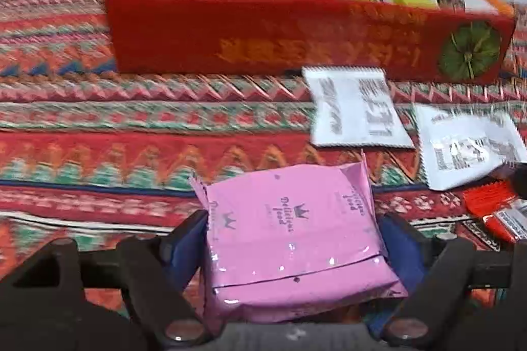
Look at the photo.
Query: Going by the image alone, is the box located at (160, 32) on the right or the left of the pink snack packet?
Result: left
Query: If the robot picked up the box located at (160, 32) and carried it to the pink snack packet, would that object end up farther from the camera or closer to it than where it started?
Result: closer
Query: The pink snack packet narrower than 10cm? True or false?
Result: true
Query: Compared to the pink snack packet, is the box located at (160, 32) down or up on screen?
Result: up
